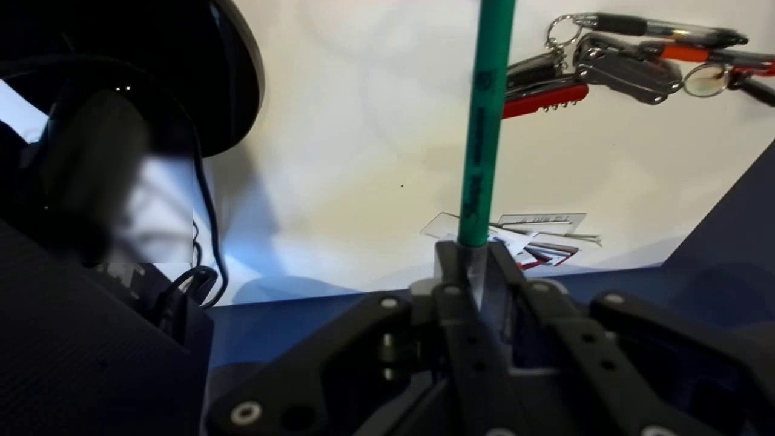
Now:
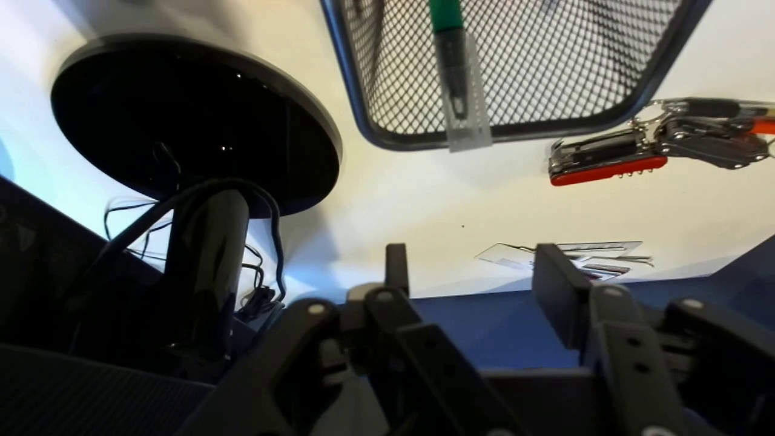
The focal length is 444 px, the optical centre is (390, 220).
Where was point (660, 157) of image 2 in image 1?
[581, 85]
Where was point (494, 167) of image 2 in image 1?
[423, 101]
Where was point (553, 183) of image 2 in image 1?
hidden
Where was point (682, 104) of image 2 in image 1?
[592, 18]
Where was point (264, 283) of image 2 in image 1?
[203, 264]
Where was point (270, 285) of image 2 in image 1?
[211, 268]
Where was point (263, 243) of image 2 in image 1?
[195, 203]
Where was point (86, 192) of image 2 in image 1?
out of view
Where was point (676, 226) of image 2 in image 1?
[616, 193]
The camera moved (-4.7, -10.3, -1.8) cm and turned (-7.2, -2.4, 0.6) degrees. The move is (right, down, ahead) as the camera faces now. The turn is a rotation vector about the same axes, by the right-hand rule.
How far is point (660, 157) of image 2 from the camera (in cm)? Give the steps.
Match in image 1: (581, 85)
Lens distortion: small
Corrected for the turn = (581, 85) rotated by (7.2, 2.4, -0.6) degrees = (612, 16)
Parallax in y = 16 - 157 = -141 px
Pixels from centre = 16 - 220 = -204 px
Depth = (focal length * move down - pixels from centre * move ahead) / parallax = (444 * (-10.3) - (-204) * (-1.8)) / (-141) = (-4573.2 - 367.2) / (-141) = -4940.4 / (-141) = 35.0 cm
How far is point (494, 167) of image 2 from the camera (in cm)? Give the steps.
Match in image 1: (423, 101)
Lens distortion: small
Corrected for the turn = (423, 101) rotated by (7.2, 2.4, -0.6) degrees = (442, 38)
Parallax in y = 38 - 167 = -129 px
Pixels from centre = 38 - 220 = -182 px
Depth = (focal length * move down - pixels from centre * move ahead) / parallax = (444 * (-10.3) - (-182) * (-1.8)) / (-129) = (-4573.2 - 327.6) / (-129) = -4900.8 / (-129) = 38.0 cm
